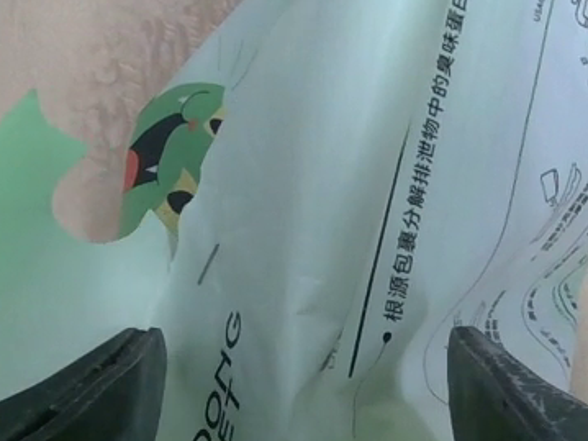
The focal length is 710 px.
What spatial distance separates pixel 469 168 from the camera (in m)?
0.16

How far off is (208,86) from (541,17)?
0.10 meters

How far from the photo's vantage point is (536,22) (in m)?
0.17

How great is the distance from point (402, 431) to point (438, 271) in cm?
3.7

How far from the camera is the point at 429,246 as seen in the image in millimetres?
157

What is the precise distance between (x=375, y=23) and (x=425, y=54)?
0.01 meters

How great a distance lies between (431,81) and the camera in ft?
0.51

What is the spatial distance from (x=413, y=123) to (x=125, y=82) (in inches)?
7.64

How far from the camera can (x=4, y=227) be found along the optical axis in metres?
0.31

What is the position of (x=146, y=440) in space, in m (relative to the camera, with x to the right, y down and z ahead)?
(-0.028, 0.042, 0.136)

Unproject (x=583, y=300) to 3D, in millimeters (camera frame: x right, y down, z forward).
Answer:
(125, 34, 294)

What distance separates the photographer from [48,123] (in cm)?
31.5

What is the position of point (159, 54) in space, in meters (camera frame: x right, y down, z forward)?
(-0.058, -0.073, 0.315)

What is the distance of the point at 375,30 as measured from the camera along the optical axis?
0.486 ft

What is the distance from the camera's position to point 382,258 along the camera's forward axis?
15.1 centimetres

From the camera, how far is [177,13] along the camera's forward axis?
316mm
